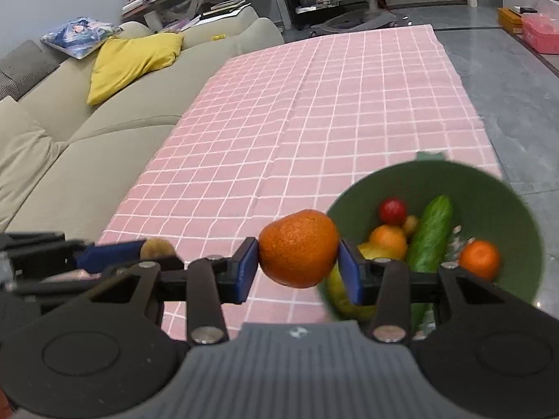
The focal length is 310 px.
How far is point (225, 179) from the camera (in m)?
0.49
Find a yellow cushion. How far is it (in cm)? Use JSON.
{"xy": [134, 61], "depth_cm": 114.2}
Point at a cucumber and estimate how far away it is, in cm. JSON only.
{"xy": [430, 237], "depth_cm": 26.5}
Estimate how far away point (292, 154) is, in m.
0.49
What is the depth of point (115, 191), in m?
0.58
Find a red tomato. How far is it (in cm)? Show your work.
Location: (393, 211)
Endpoints: (391, 225), (394, 197)
Size in the image = sqrt((394 - 391)^2 + (225 - 197)^2) = 28 px
Real size: about 2.8 cm
Depth = focal length * real size / size in the image = 310 * 2.8 / 28 = 31.0 cm
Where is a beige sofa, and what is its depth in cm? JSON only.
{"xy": [76, 150], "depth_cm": 80.7}
